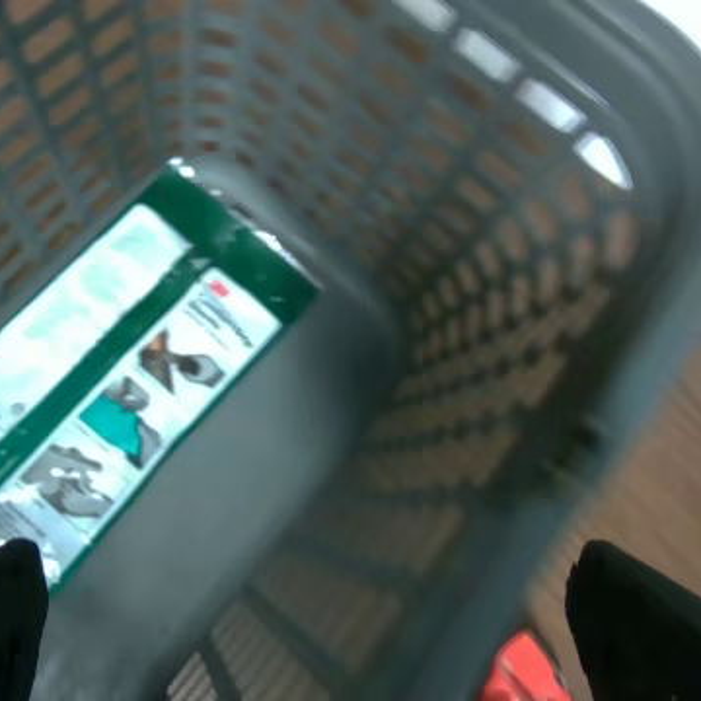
Query: How much farther forward along the approach axis is the basket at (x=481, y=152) than the fingertips, in cm? Return JSON.
Result: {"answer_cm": 25.3}
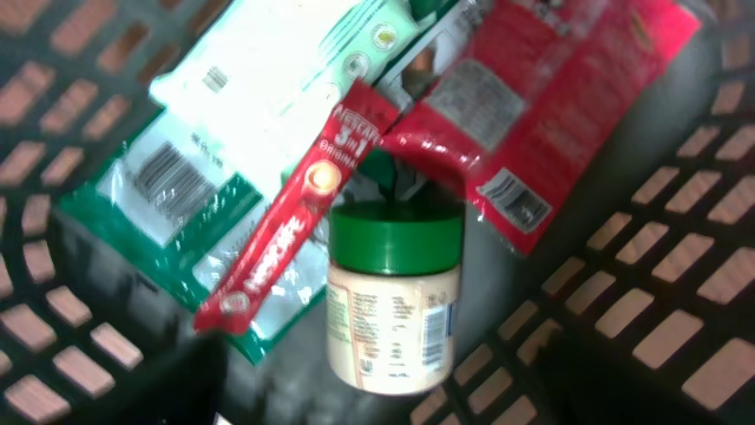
Query: How much farther forward along the approach axis is the round green-lidded container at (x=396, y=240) than the fingertips, in cm? Return JSON.
Result: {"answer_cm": 7.0}
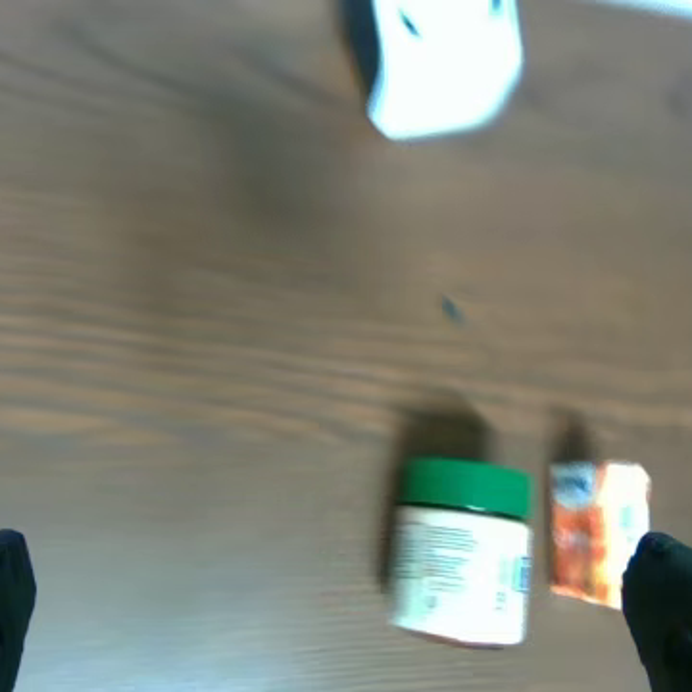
Query: How much farther forward along the approach axis is the green-lidded jar than the fingertips, in cm? Return JSON.
Result: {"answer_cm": 14.7}
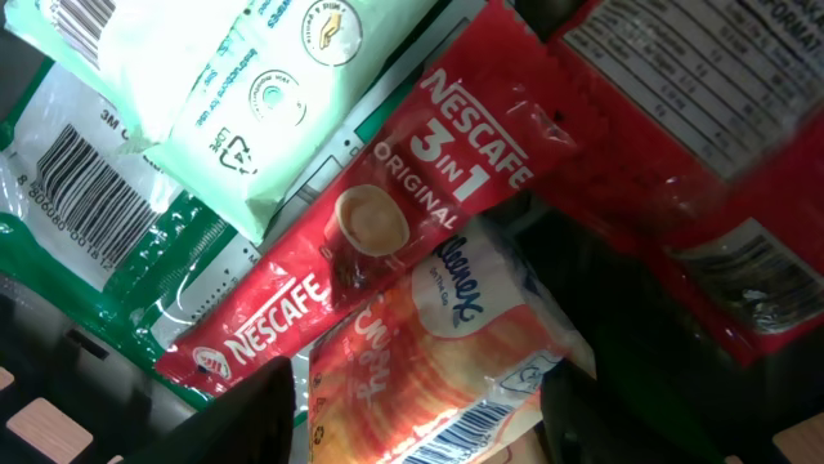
Query: How much farther forward along the approach axis is the barcode at (x=101, y=208) than the fingertips, in cm? Return JSON.
Result: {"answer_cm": 4.8}
